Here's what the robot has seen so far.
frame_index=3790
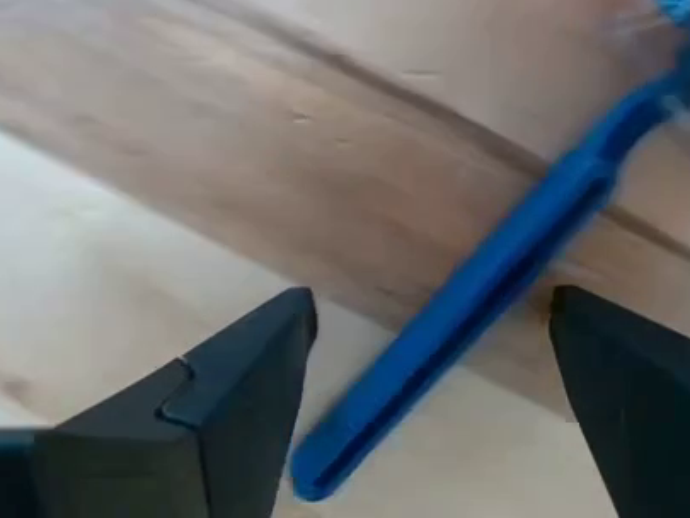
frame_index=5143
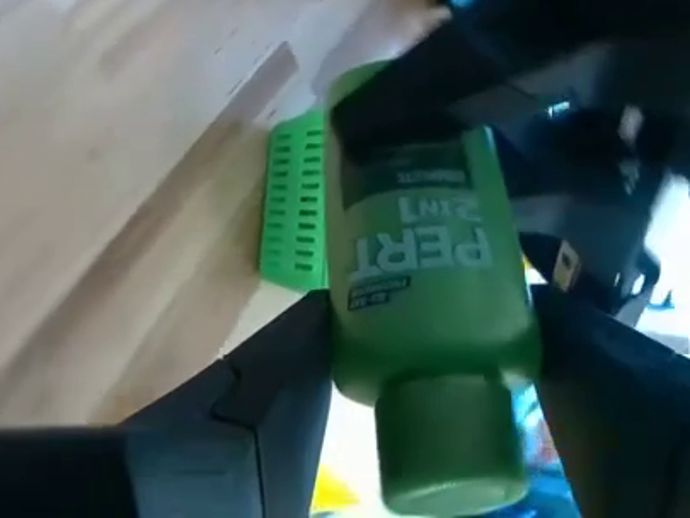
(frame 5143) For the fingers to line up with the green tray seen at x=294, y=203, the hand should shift 2 in left.
